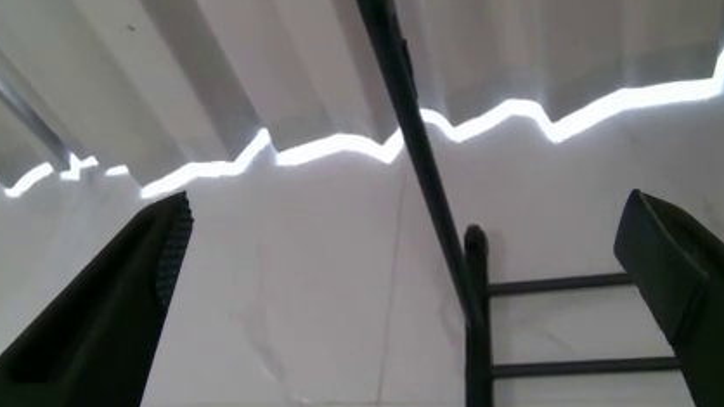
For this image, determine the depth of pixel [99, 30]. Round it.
110 cm
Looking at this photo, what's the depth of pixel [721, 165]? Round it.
94 cm
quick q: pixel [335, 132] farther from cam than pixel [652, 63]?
yes
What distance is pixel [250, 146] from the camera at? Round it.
128 cm
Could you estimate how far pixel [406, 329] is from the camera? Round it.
91 cm
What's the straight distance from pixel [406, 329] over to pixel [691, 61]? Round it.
70 cm
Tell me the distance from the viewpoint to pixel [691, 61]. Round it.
101 cm
